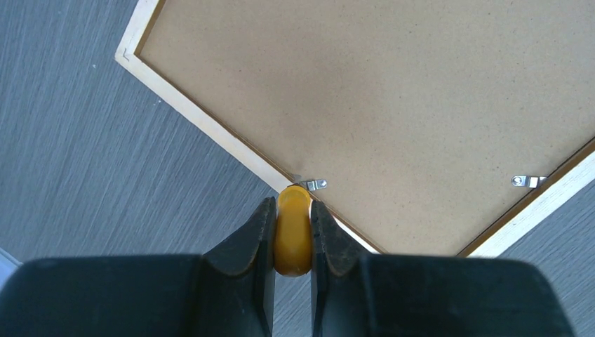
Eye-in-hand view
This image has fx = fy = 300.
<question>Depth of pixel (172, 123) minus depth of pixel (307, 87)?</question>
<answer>4.4 centimetres</answer>
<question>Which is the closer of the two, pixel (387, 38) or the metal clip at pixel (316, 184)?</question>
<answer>Pixel (387, 38)</answer>
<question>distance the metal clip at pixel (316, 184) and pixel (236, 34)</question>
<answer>13.2 centimetres</answer>
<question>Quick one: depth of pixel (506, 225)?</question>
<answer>21.4 centimetres</answer>
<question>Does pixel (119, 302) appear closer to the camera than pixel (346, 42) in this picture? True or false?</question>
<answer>True</answer>
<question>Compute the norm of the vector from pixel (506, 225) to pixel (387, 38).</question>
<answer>15.7 centimetres</answer>
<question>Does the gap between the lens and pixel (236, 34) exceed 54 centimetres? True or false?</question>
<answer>False</answer>
